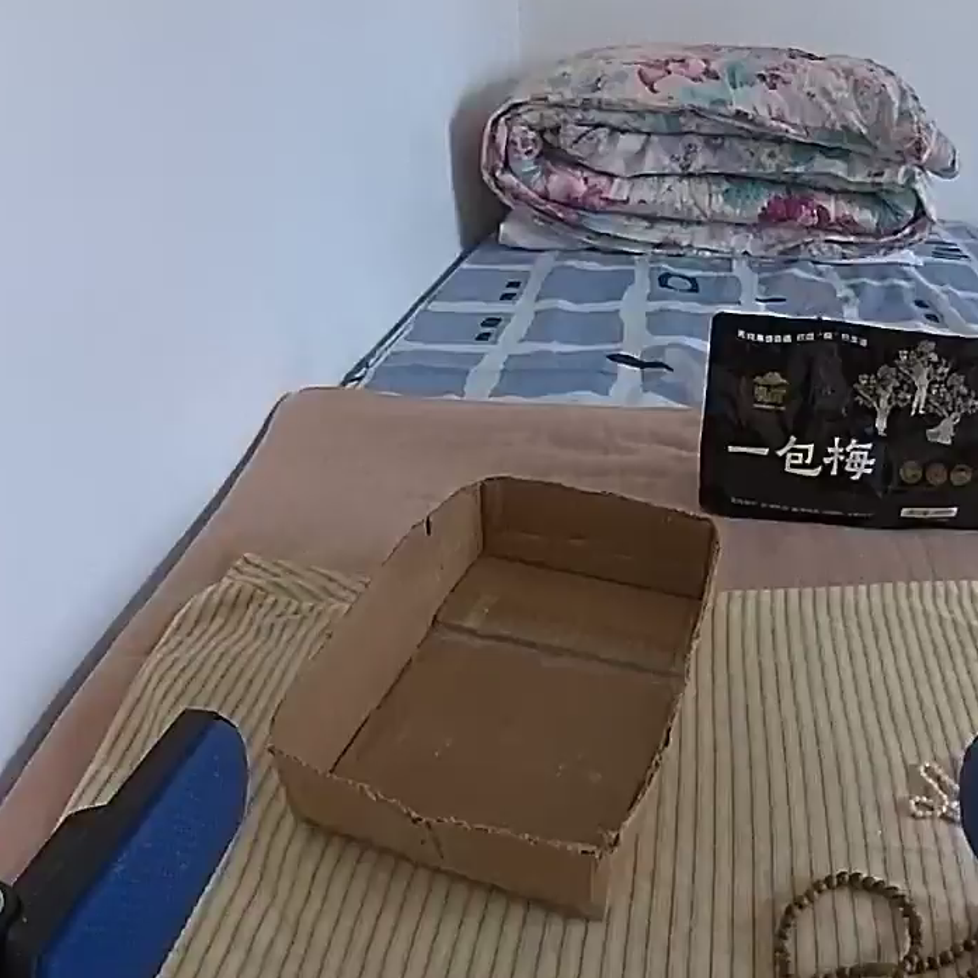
Input: distance from camera to the cardboard box at (x=484, y=717)? Round it. Answer in a sentence.
Output: It's 45 cm away.
Input: For a two-finger grasp, how wide is the cardboard box at (x=484, y=717)? Round it. Answer in a sentence.
Output: My estimate is 19 cm.
